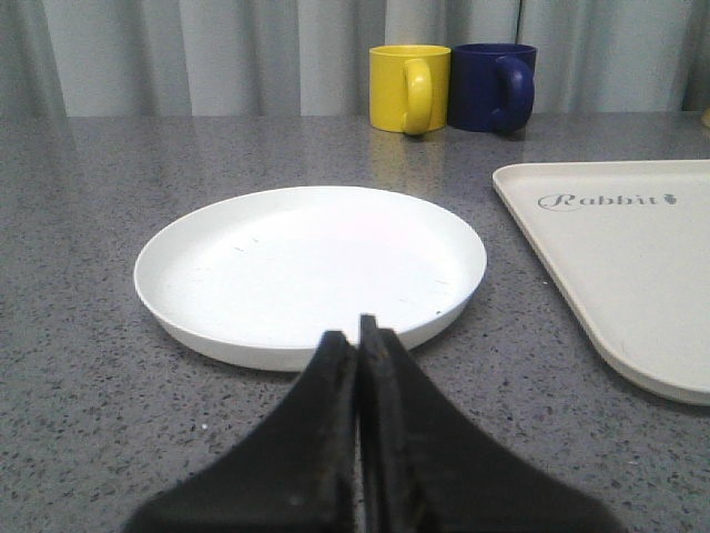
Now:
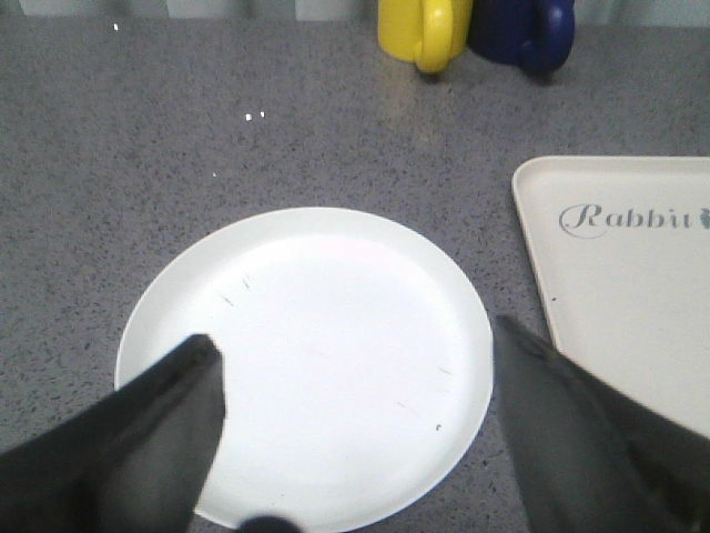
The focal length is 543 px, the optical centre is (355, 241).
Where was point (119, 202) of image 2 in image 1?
[140, 201]
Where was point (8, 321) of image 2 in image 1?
[28, 265]
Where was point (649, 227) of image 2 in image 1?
[619, 204]
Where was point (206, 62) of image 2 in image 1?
[224, 135]
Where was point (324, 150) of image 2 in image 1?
[325, 174]
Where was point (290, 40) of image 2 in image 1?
[295, 125]
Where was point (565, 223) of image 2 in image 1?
[543, 204]
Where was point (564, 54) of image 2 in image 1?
[527, 111]
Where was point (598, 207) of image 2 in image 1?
[572, 195]
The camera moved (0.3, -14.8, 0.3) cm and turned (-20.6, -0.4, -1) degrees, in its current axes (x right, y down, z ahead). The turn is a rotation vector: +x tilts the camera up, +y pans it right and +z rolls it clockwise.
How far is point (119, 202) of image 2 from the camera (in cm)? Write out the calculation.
Match in image 1: (140, 201)
Lens distortion: small
With the camera's turn undone = (140, 201) rotated by (20.6, 0.4, 1) degrees = (126, -14)
Shift in y = -14 − 202 = -216 px
Pixels from centre = -14 − 241 = -255 px
Depth = (focal length × move down − pixels from centre × move ahead) ÷ shift = (543 × (-14.8) − (-255) × 0.3) ÷ (-216) = (-8036.4 − (-76.5)) ÷ (-216) = -7959.9 ÷ (-216) = 36.9 cm
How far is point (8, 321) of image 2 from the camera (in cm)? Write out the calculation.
Match in image 1: (28, 265)
Lens distortion: small
With the camera's turn undone = (28, 265) rotated by (20.6, 0.4, 1) degrees = (17, 58)
Shift in y = 58 − 321 = -263 px
Pixels from centre = 58 − 241 = -183 px
Depth = (focal length × move down − pixels from centre × move ahead) ÷ shift = (543 × (-14.8) − (-183) × 0.3) ÷ (-263) = (-8036.4 − (-54.9)) ÷ (-263) = -7981.5 ÷ (-263) = 30.3 cm
